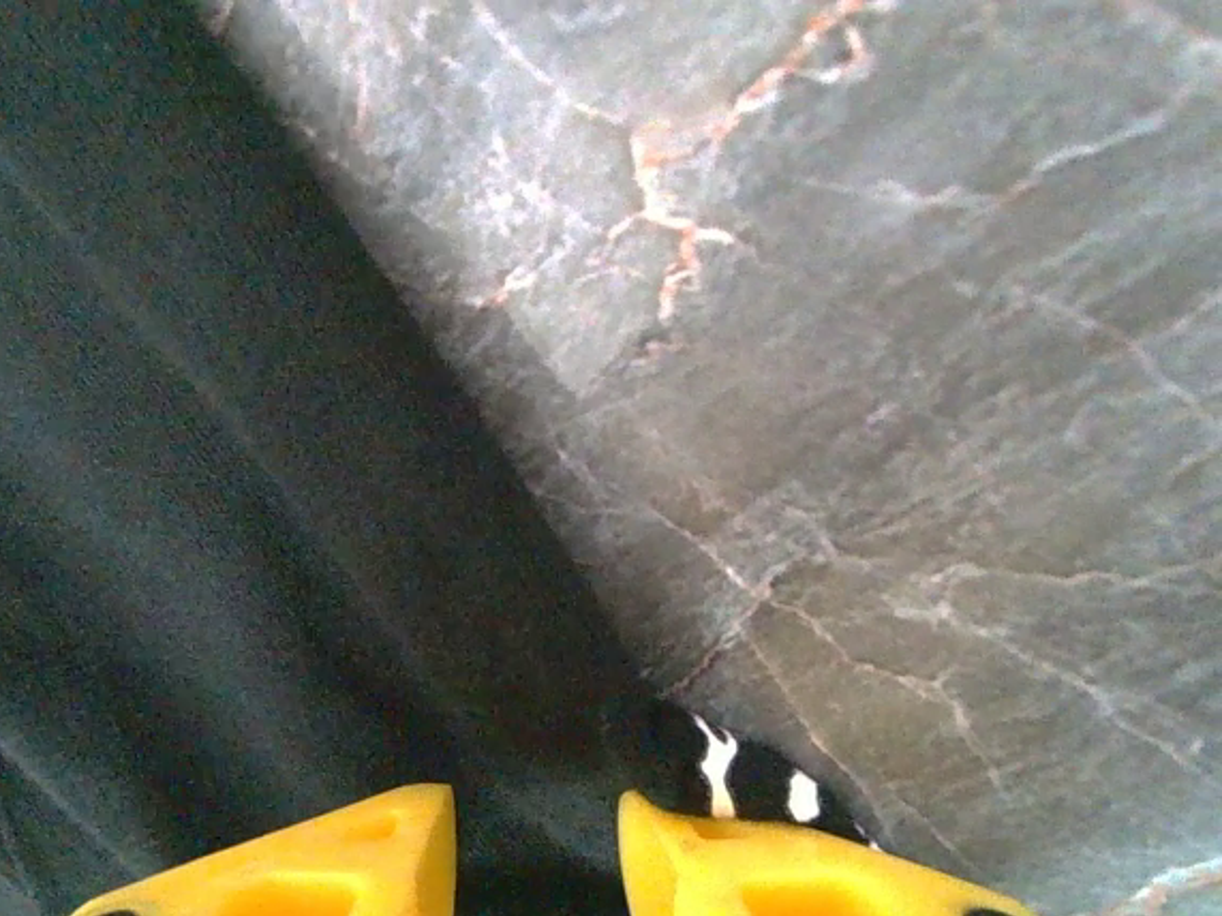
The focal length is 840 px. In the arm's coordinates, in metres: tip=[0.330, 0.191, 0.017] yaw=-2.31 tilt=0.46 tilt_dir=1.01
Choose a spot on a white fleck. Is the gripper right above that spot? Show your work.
White fleck: pixel (720, 750)
Where the gripper would land: (549, 821)
Gap right in the image ≈ 0.018 m
Gap up in the image ≈ 0.016 m
Image right, in the arm's axes = (cos(yaw), sin(yaw)) = (cos(-2.31), sin(-2.31)) = (-0.674, -0.739)
Image up, in the arm's axes = (-sin(yaw), cos(yaw)) = (0.739, -0.674)
Move = gap right × image right + gap up × image up = 0.018 × (-0.674, -0.739) + 0.016 × (0.739, -0.674) = (0.000, -0.024) m
New position = tip + move = (0.330, 0.191) + (0.000, -0.024) = (0.330, 0.167) m
Distance to move = √(0.000² + (-0.024)²) = 0.024 m
Lined up (within 0.02 m)? 0.024 ≥ 0.02, so no
